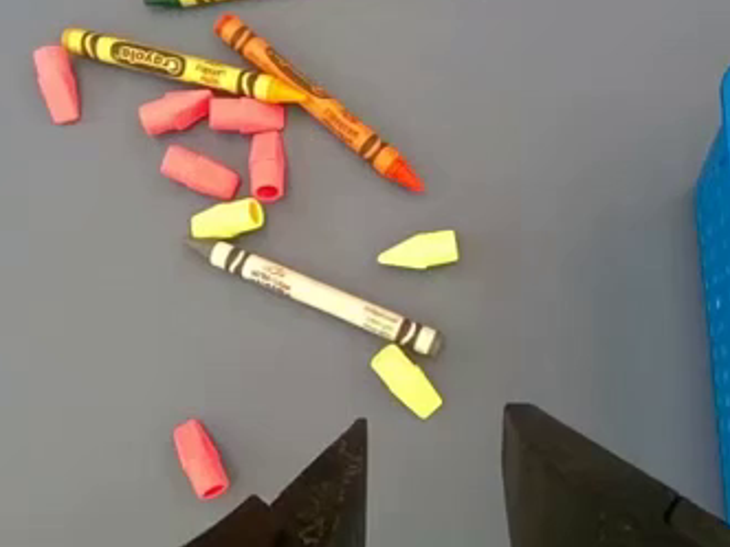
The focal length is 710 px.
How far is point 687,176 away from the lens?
232 mm

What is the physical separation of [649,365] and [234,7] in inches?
7.29

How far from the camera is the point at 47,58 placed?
9.71 inches

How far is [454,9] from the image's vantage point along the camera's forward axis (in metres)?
0.249

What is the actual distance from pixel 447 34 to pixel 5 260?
0.560 ft

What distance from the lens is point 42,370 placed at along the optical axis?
236mm

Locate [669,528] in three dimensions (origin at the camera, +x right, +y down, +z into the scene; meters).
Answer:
(0.029, 0.024, 0.067)

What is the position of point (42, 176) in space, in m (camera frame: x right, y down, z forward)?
(-0.113, -0.034, 0.249)

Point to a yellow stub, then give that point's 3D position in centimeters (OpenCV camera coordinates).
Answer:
[405,378], at (1.2, 3.3, 22.0)

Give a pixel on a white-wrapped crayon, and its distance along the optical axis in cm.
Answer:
[313,295], 22.7 cm

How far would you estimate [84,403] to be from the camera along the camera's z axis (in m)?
0.233

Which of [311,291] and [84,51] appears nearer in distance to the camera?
[311,291]

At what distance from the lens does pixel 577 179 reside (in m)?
0.234

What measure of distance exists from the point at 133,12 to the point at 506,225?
15.3 cm

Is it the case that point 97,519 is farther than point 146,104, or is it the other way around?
point 146,104

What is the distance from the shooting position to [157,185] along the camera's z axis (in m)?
0.245

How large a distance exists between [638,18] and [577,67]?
0.026 metres

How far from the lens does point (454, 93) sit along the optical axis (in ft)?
0.797
